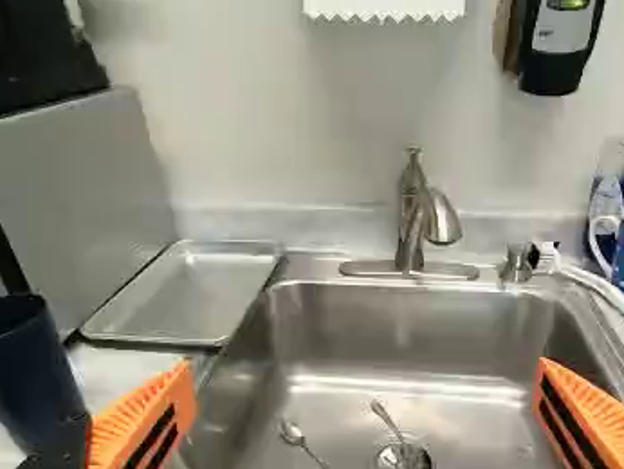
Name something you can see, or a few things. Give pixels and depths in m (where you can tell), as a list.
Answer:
- metal tray (188, 294): 0.762 m
- dark cup (20, 359): 0.436 m
- steel sink (309, 363): 0.829 m
- faucet (421, 211)
- microwave (64, 175): 0.629 m

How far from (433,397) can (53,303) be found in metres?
0.627

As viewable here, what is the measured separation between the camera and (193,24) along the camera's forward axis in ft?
2.619

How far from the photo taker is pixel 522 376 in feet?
2.383

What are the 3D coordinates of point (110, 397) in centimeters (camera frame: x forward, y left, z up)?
(56.5, 25.6, -21.1)

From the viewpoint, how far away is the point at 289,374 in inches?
32.20

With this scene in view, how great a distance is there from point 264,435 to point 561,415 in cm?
65.7

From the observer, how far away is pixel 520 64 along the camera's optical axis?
25.45 inches

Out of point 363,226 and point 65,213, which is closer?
point 65,213

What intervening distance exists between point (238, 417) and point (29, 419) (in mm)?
285

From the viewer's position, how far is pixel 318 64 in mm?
783

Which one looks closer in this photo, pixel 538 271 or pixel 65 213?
pixel 65 213

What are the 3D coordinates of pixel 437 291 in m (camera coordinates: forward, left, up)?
(0.742, -0.224, -0.102)

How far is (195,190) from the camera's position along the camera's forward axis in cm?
93.6

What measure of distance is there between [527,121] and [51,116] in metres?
0.730

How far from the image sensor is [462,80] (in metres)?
0.741

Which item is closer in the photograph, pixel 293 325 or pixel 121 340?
pixel 121 340

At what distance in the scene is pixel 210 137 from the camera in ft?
2.890
